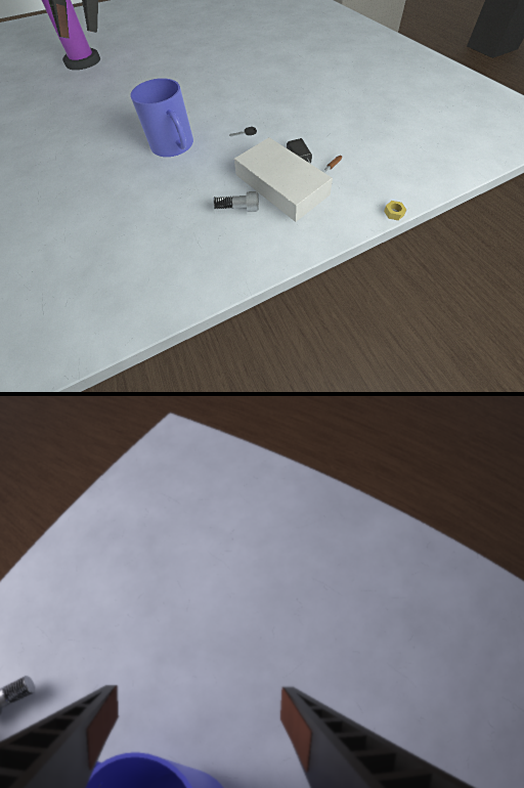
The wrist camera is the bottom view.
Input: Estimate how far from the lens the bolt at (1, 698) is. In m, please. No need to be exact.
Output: 0.36 metres.
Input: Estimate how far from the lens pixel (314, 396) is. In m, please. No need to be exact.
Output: 1.84 metres.
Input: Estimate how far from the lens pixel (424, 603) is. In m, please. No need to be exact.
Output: 0.39 metres.
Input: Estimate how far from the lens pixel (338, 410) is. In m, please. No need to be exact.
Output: 1.78 metres.
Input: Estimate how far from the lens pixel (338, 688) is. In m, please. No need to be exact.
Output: 0.36 metres.
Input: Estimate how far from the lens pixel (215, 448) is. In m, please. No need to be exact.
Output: 0.51 metres.
